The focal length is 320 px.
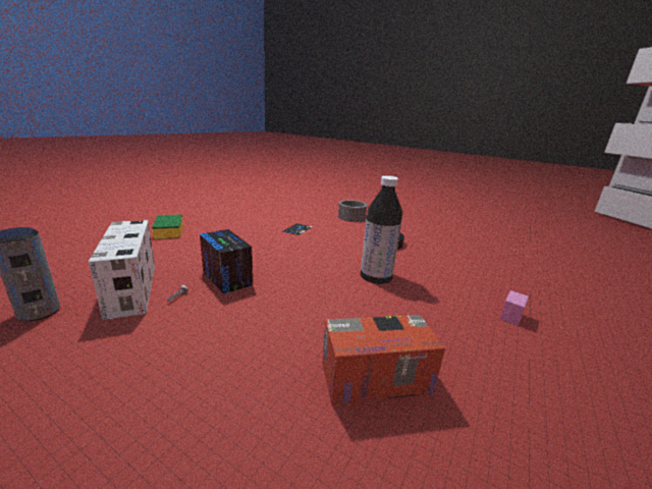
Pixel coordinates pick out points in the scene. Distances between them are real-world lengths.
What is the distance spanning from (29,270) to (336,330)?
444 millimetres

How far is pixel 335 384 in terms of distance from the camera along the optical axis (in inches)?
14.46

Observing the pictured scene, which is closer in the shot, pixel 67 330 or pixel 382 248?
pixel 67 330

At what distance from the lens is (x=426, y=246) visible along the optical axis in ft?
2.839

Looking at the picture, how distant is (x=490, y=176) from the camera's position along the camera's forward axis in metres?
2.025

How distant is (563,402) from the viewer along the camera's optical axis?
0.403 meters

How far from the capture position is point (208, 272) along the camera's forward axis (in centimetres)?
62.8

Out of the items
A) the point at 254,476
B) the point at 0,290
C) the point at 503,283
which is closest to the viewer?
the point at 254,476

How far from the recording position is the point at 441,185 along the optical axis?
1.650m

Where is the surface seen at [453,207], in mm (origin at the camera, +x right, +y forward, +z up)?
(503, 1264, 146)

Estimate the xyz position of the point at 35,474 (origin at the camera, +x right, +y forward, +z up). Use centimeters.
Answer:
(-26.2, 29.0, -20.7)

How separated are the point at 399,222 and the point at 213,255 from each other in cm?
35.3

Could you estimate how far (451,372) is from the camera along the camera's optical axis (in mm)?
439

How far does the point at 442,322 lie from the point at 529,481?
25.3cm

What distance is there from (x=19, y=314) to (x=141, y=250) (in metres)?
0.183

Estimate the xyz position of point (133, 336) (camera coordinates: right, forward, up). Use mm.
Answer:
(-278, 465, -133)

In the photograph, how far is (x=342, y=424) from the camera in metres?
0.356

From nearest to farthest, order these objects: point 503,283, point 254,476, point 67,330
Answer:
point 254,476, point 67,330, point 503,283

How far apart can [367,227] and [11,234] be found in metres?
0.549

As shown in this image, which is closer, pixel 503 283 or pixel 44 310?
pixel 44 310

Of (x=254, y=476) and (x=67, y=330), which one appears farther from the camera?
(x=67, y=330)

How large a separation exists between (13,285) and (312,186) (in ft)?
3.624

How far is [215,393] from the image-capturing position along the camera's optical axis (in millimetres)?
383
